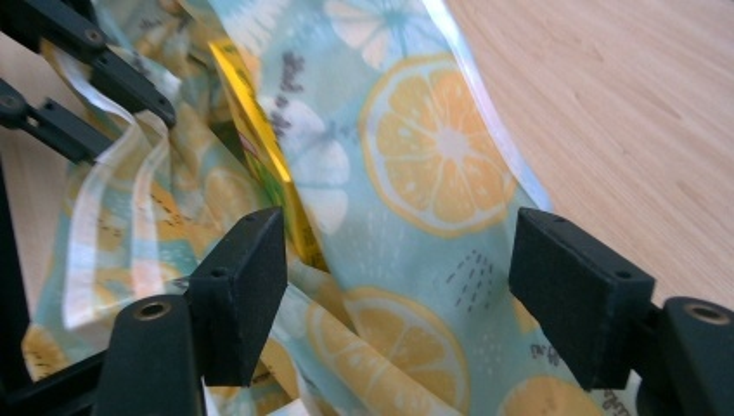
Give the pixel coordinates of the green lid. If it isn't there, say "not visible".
not visible

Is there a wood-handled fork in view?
No.

For this image, is the camera closer to the point at (457, 212) or not, when compared with the point at (103, 37)?
Yes.

depth check: the bag at (416, 174) vs the point at (194, 196), which is farther
If it isn't there, say "not visible".
The point at (194, 196).

Distance from camera to the point at (729, 229): does it exceed 10 cm?
Yes.

